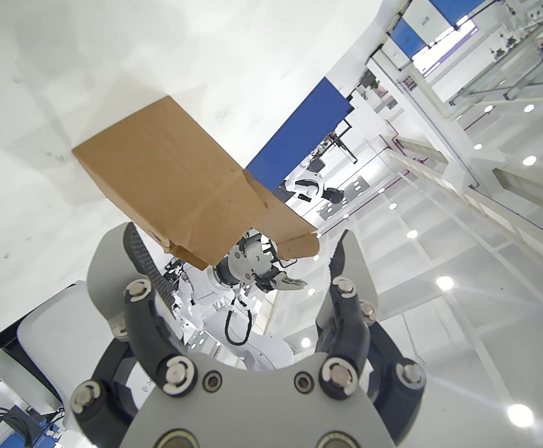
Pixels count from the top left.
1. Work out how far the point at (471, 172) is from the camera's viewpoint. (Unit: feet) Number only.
17.8
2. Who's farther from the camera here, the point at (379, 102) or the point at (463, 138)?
point at (379, 102)
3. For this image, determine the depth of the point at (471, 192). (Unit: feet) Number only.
17.0
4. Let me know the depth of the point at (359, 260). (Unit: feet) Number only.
0.3
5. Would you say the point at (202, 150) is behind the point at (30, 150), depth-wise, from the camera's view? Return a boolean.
true
